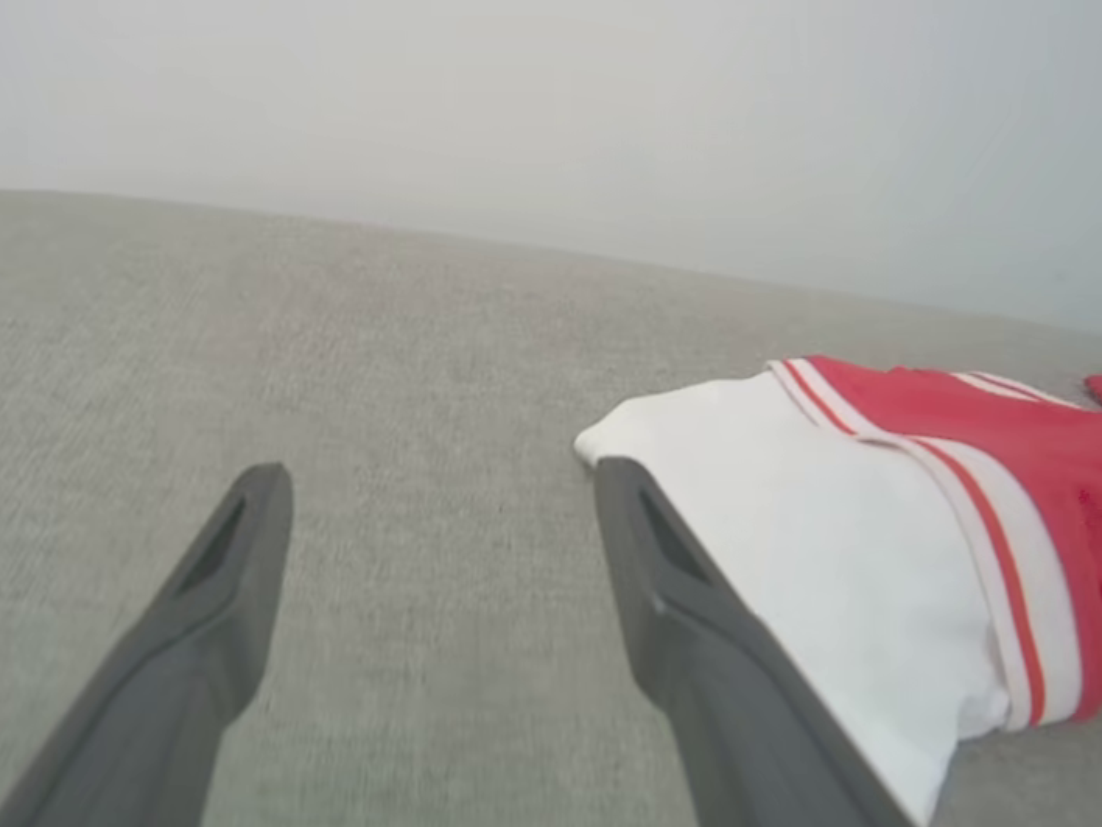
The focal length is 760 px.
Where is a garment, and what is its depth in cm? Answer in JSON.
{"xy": [819, 514], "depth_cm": 21.1}
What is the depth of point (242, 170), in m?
0.577
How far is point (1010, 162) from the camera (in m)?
0.559
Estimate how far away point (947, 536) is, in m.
0.195
